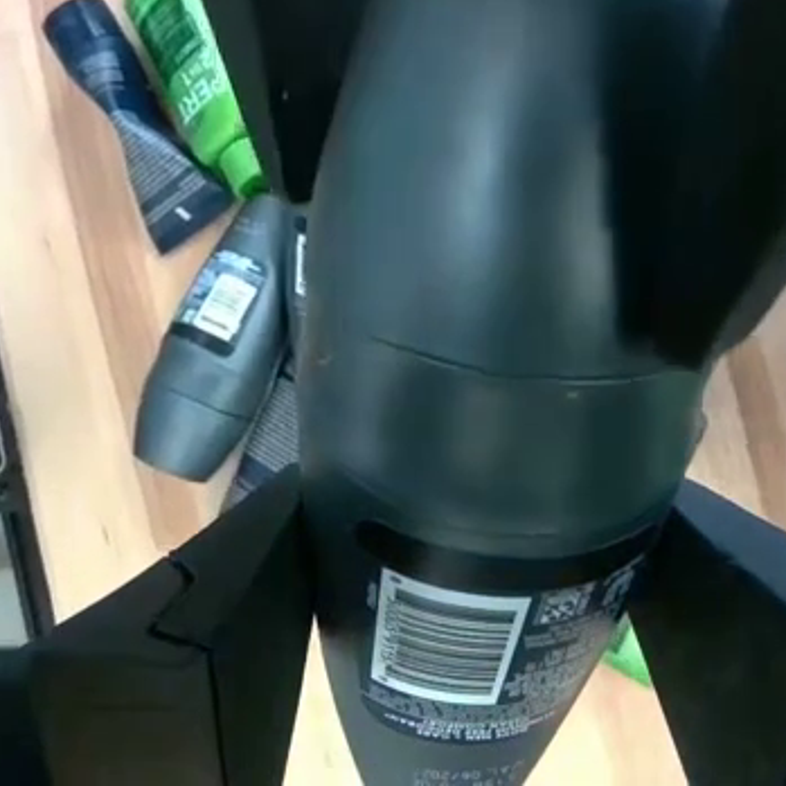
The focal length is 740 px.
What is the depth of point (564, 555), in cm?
7.2
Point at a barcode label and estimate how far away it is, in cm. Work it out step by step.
Pixel: (447, 631)
Edge pixels: (378, 629), (513, 655)
Apparent span = √((513 − 378)² + (655 − 629)²) = 137 px
Actual span ≈ 1.5 cm
Depth = focal length × actual span / apparent span = 740 × 1.5 / 137 = 8.1 cm
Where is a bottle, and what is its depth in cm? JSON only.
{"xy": [192, 73], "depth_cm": 28.2}
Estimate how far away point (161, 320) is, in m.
0.325
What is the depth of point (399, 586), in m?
0.077
